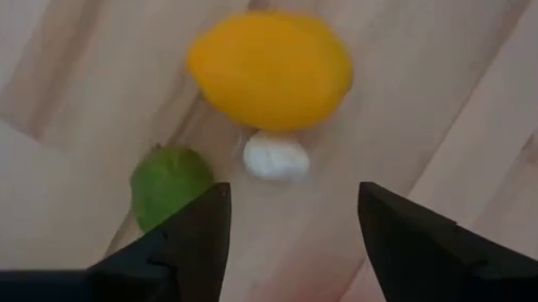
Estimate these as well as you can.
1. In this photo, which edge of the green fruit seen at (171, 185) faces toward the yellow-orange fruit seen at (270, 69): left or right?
right
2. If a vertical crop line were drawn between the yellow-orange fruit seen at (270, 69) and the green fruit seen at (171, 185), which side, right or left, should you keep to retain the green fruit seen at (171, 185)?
left
